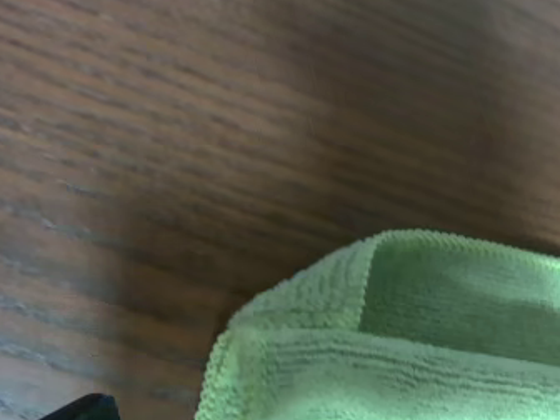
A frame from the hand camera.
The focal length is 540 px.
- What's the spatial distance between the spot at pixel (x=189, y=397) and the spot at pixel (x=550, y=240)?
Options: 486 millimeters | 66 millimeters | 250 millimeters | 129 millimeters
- 129 millimeters
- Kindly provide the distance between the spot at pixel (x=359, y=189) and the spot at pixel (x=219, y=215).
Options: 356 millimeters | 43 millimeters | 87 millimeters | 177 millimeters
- 43 millimeters
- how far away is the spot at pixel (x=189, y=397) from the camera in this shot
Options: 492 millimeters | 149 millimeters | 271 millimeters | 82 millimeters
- 149 millimeters
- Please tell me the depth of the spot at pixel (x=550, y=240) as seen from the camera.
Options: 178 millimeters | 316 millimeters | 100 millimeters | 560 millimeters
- 178 millimeters
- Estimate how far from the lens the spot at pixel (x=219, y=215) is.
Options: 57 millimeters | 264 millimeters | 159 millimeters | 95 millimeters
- 159 millimeters
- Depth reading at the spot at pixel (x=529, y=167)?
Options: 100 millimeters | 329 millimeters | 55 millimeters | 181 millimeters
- 181 millimeters
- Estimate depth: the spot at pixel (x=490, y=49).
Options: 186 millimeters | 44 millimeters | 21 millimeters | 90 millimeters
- 186 millimeters
